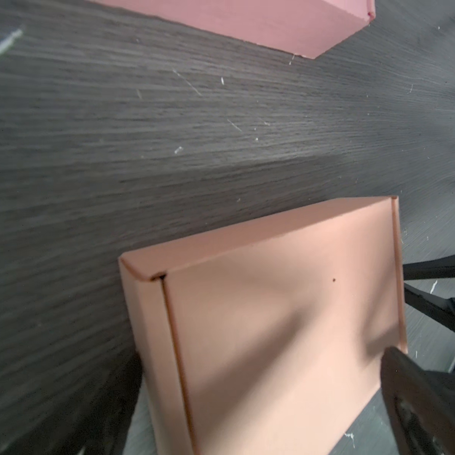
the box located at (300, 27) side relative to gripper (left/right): Right
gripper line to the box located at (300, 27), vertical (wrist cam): 111 mm up
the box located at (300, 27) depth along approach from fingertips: 100 mm
